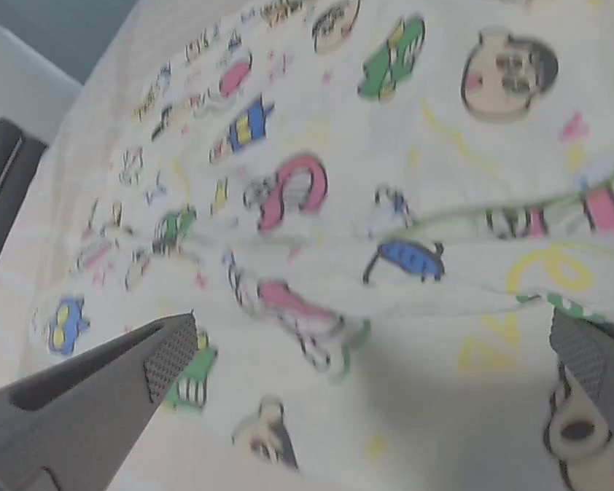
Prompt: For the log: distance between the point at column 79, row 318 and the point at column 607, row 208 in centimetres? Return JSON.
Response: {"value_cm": 27.7}

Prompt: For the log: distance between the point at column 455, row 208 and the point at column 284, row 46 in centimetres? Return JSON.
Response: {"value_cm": 19.8}

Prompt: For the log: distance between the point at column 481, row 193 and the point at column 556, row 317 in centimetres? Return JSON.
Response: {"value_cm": 5.0}

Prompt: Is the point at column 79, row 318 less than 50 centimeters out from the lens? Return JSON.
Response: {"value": true}

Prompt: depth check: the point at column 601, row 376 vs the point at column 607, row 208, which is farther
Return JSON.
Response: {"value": "point at column 607, row 208"}

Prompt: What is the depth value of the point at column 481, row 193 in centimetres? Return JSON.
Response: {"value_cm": 12.2}

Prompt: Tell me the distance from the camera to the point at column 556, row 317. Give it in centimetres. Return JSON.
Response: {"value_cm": 9.1}

